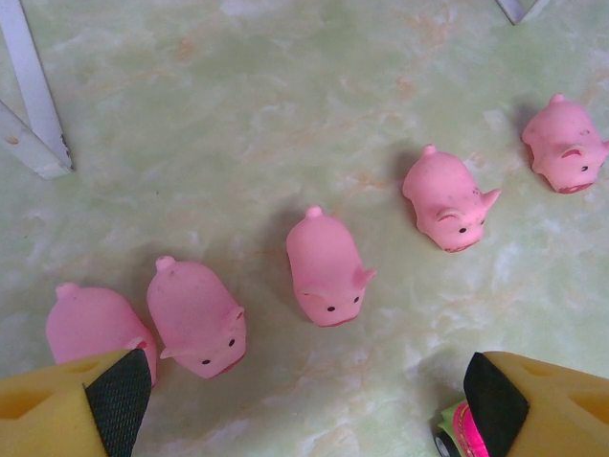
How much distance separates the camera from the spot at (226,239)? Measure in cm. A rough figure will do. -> The camera is 17 centimetres from the spot at (226,239).
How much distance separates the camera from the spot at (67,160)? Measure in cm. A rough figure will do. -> The camera is 17 centimetres from the spot at (67,160).
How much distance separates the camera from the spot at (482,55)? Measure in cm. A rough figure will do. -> The camera is 23 centimetres from the spot at (482,55).
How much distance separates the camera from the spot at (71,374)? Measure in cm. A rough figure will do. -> The camera is 7 centimetres from the spot at (71,374).
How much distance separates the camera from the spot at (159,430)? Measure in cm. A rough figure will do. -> The camera is 15 centimetres from the spot at (159,430).
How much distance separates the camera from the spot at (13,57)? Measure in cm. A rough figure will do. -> The camera is 18 centimetres from the spot at (13,57).
